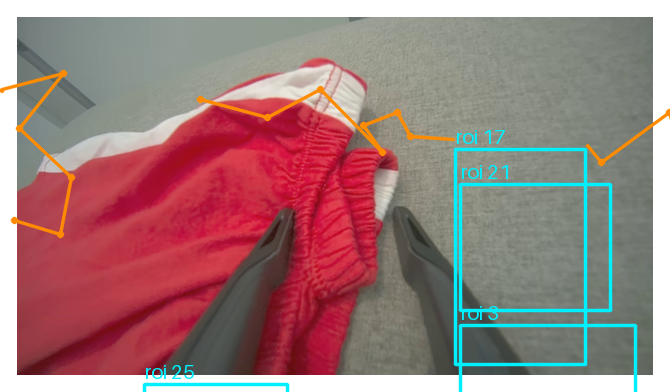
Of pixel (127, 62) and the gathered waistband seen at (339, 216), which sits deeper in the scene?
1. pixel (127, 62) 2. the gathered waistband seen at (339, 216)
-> 1. pixel (127, 62)
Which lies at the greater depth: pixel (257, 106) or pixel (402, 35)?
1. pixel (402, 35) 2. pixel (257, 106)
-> 1. pixel (402, 35)
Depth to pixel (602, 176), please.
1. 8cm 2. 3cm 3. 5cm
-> 1. 8cm
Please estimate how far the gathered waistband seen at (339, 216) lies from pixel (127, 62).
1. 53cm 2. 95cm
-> 2. 95cm
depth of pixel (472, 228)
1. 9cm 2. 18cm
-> 1. 9cm
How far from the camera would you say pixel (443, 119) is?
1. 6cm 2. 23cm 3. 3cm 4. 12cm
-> 4. 12cm
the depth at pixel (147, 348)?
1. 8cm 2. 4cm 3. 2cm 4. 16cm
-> 1. 8cm
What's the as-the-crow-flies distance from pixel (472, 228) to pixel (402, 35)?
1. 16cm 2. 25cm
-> 1. 16cm
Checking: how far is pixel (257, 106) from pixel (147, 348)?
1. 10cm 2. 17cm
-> 1. 10cm
